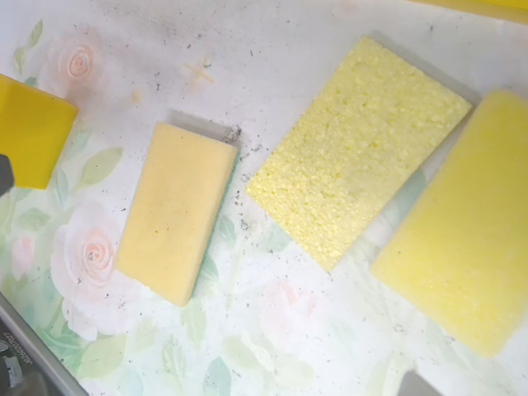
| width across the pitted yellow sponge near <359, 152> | 7 cm |
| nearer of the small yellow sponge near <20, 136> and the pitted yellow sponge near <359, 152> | the pitted yellow sponge |
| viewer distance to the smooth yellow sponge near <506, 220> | 18 cm |
